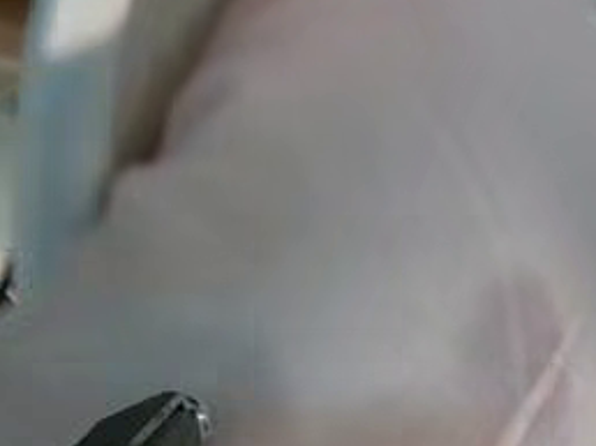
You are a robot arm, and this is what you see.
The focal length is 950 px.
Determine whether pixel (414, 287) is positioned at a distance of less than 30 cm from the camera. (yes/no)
yes
